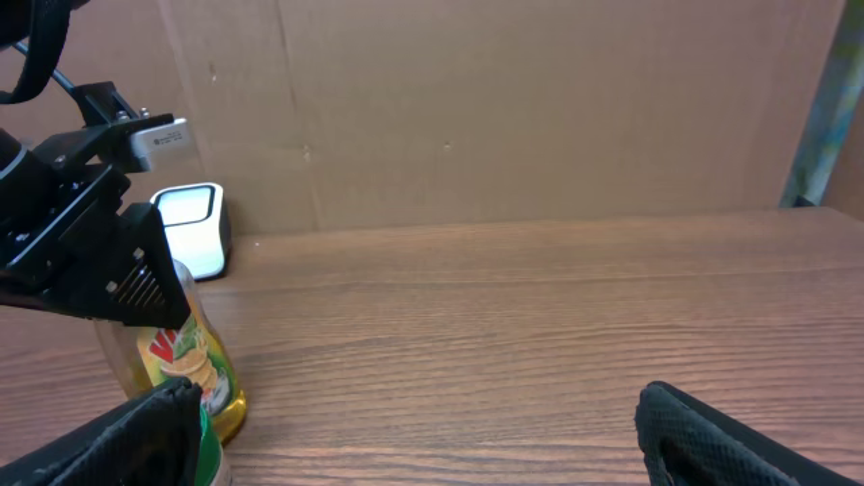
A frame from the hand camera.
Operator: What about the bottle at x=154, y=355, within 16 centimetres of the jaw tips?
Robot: no
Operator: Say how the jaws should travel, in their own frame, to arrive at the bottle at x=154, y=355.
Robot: left by 16.5 centimetres, down by 9.9 centimetres, forward by 13.5 centimetres
